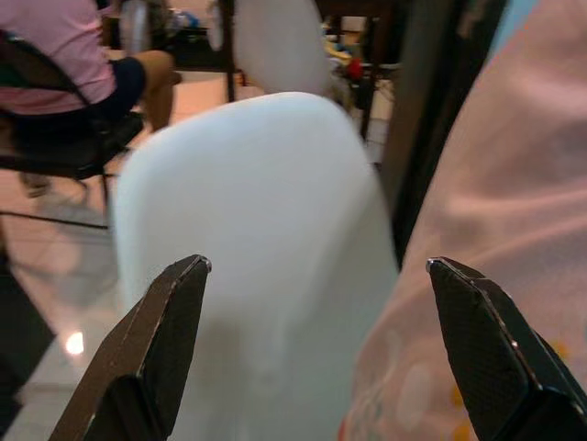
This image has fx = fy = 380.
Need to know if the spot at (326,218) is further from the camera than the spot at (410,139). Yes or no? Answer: No
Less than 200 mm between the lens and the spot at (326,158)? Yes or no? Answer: No
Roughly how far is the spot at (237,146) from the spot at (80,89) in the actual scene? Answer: 767 mm
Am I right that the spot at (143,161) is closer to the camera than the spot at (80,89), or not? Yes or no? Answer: Yes
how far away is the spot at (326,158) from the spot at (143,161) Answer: 187 mm
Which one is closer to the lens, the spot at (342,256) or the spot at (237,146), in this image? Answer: The spot at (237,146)
